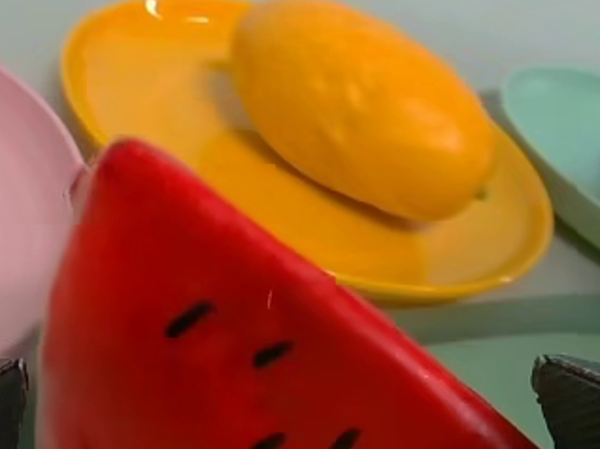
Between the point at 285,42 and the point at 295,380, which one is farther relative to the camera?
the point at 285,42

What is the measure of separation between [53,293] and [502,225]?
211mm

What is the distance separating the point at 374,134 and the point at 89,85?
0.103 metres

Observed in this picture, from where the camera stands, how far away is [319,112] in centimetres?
26.3

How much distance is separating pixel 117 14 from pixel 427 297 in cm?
17.6

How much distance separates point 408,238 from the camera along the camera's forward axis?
0.272 m

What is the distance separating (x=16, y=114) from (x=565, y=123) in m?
0.294

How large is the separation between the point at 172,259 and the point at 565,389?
5.4 centimetres

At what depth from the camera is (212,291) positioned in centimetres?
10.2

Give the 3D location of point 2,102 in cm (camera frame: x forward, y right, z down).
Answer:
(23.6, -9.5, -3.9)

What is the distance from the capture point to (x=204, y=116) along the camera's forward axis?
11.57 inches

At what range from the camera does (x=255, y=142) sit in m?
0.291

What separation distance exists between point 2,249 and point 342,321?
0.422 ft

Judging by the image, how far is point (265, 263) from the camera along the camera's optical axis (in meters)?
0.100

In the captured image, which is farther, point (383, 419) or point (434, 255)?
point (434, 255)

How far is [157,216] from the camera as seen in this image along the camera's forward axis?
0.103 meters

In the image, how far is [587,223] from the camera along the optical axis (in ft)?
1.052

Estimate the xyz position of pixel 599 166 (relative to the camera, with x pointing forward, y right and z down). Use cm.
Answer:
(39.1, 14.7, -2.7)

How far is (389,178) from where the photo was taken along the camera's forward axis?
10.25 inches

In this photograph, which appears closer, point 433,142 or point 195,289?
point 195,289

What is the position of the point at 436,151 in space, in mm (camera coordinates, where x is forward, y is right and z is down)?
(254, 44, -23)
